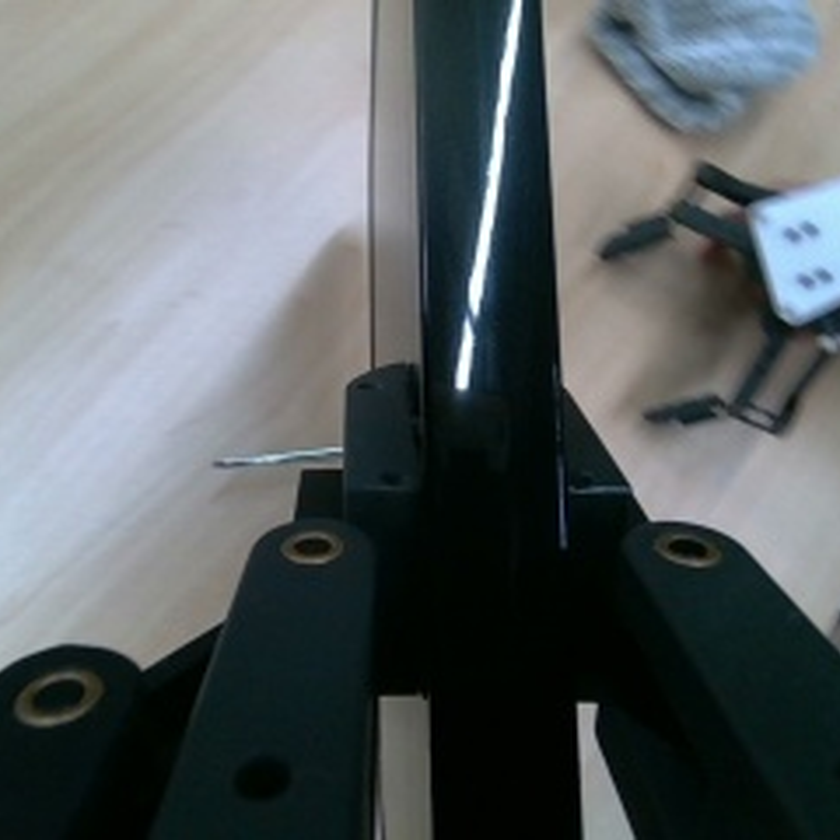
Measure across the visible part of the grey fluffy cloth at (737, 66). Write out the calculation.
True size ≈ 10.5 cm
Edges: (614, 66), (806, 66)
Apparent size = 806 − 614 = 192 px
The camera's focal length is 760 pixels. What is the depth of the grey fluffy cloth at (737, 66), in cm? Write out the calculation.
Distance = focal length × true size / apparent size = 760 × 10.5 / 192 = 41.6 cm
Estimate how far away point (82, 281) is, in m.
0.38
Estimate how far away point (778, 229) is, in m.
0.34
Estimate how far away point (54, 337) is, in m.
0.37
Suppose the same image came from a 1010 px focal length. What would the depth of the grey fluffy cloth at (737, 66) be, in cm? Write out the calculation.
Distance = focal length × true size / apparent size = 1010 × 10.5 / 192 = 55.2 cm
